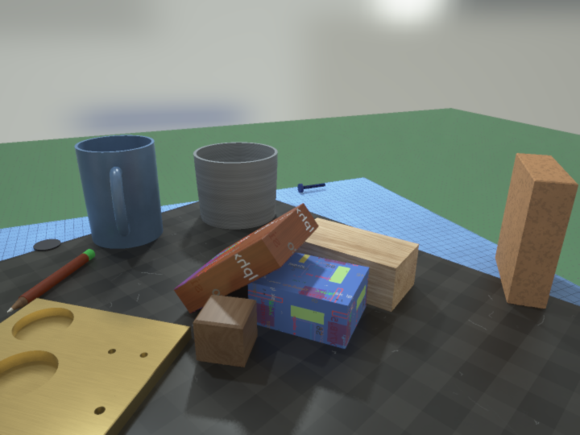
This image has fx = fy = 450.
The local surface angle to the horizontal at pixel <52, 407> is 0°.
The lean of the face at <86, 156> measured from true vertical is 0°.
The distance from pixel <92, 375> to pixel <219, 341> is 3 inches.
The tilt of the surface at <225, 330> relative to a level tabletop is 88°.
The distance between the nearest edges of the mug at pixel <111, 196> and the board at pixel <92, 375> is 3 inches.
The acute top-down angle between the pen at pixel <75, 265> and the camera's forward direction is 13°.
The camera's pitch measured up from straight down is 67°.
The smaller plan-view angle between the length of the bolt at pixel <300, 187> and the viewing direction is 66°.
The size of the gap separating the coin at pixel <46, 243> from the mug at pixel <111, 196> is 1 inch.
